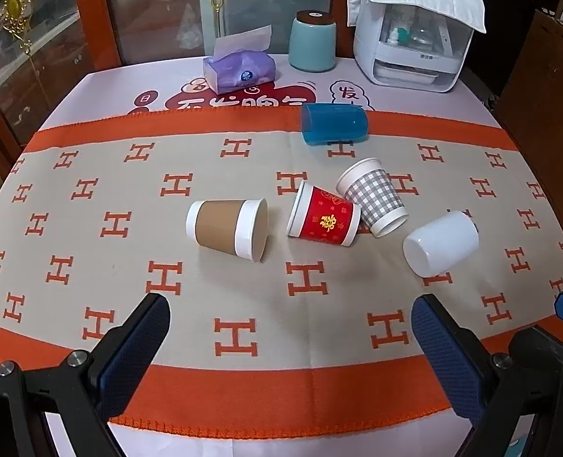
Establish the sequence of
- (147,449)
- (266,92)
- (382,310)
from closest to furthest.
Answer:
(147,449), (382,310), (266,92)

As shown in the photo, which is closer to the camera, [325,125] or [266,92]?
[325,125]

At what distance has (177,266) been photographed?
0.347 meters

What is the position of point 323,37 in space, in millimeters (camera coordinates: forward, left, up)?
(542, -91, 416)

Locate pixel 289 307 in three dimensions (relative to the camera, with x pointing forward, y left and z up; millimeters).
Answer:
(325, -9, -89)

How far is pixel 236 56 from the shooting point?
0.522 meters

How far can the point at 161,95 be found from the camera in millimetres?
557

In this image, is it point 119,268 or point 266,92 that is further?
point 266,92

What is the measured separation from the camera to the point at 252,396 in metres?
0.269

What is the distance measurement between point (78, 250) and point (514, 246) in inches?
26.37

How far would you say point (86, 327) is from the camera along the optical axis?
29.3 cm

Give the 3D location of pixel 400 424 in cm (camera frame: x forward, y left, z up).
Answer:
(24.8, -12.6, -21.3)

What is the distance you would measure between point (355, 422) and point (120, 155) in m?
0.523

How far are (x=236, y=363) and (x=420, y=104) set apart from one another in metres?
0.624

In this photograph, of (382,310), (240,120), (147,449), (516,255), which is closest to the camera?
(147,449)

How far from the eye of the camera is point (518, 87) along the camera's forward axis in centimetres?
141.3

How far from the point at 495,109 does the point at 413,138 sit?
6.623 feet

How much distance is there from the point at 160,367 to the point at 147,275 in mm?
115

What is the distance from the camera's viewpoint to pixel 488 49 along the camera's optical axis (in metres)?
1.673

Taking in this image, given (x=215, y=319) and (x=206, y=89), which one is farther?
(x=206, y=89)

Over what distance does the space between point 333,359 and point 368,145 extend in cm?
35.1

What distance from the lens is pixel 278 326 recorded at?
312 millimetres

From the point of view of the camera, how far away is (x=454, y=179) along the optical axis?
1.455ft
